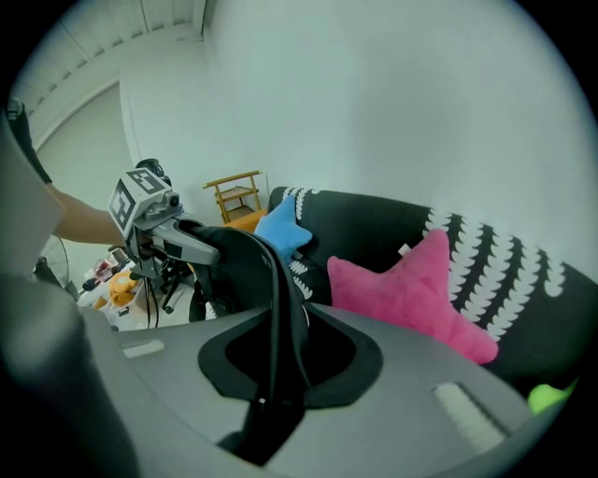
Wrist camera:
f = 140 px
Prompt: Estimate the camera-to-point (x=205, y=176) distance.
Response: 117.5cm.

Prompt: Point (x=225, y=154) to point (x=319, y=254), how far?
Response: 136.0cm.

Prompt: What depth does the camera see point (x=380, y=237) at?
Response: 29.9cm.

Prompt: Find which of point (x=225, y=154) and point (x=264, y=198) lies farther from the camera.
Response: Point (x=225, y=154).

